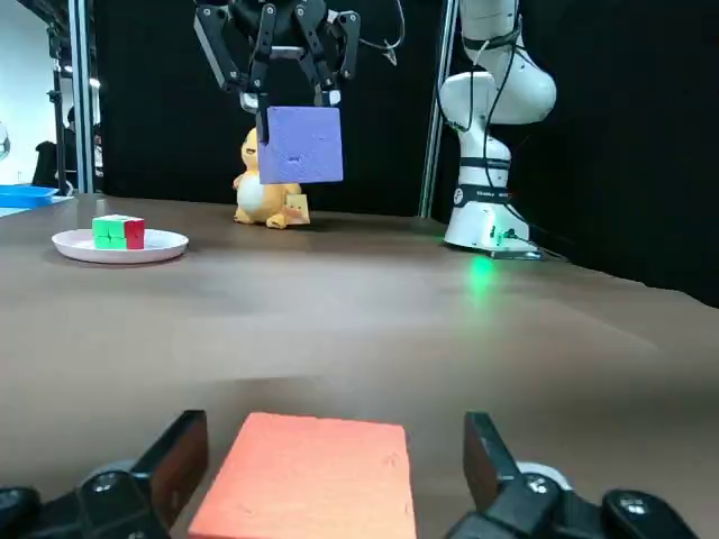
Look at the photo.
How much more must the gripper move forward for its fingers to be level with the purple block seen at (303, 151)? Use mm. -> 224
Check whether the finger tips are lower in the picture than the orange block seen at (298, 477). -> no
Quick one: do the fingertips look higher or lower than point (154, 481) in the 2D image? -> higher
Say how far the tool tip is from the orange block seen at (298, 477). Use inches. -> 1.1
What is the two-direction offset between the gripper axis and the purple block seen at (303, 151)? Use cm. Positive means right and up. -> [-4.3, 12.7]
